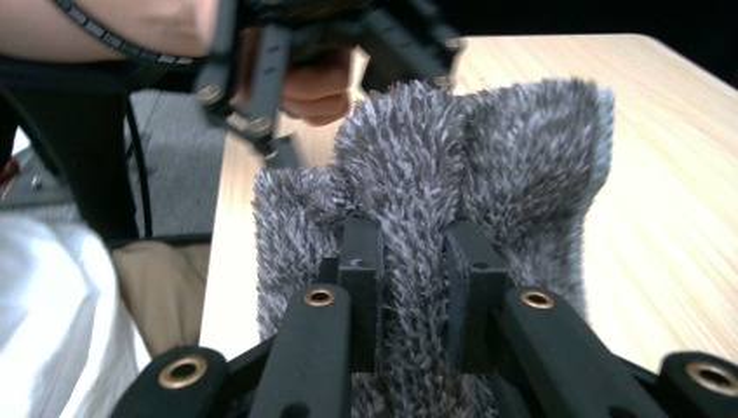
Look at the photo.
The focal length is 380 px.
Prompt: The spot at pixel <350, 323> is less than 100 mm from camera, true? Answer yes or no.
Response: Yes.

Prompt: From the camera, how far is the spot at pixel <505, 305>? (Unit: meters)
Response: Approximately 0.071 m.

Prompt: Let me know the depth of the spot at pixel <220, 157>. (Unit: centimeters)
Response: Approximately 133.5 cm.

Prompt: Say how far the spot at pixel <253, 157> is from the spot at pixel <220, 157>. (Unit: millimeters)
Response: Approximately 1099 mm.

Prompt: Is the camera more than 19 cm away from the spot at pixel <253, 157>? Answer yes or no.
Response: Yes.

